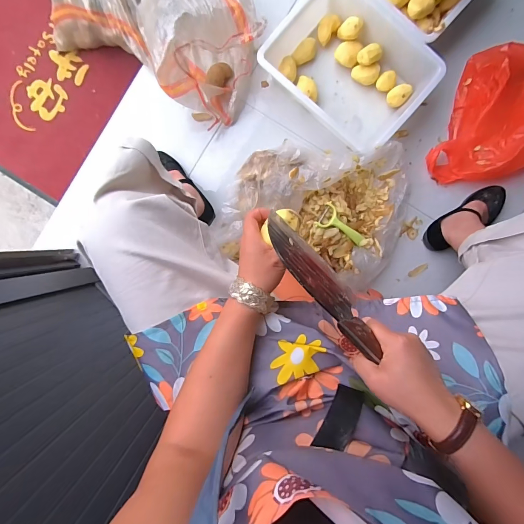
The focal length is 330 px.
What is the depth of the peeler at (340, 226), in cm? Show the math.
Opposite edges: (325, 203), (362, 243)
True span: about 13.8 cm
Span in pixels = sqrt((362 - 325)^2 + (243 - 203)^2) = 54 px
Depth = focal length * true span / span in pixels = 330 * 13.8 / 54 = 84.3 cm
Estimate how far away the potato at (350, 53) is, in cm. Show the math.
Opposite edges: (353, 40), (343, 67)
True span: about 7.1 cm
Span in pixels = sqrt((353 - 343)^2 + (67 - 40)^2) = 29 px
Depth = focal length * true span / span in pixels = 330 * 7.1 / 29 = 80.8 cm
